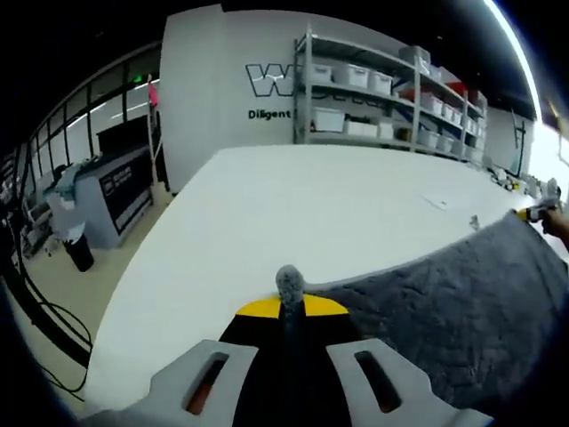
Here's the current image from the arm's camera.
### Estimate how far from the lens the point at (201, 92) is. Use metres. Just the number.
1.763

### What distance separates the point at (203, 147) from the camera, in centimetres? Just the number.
211.2

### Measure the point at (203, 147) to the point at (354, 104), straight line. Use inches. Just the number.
84.4

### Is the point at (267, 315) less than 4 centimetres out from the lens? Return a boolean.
False

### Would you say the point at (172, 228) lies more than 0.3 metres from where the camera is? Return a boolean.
False

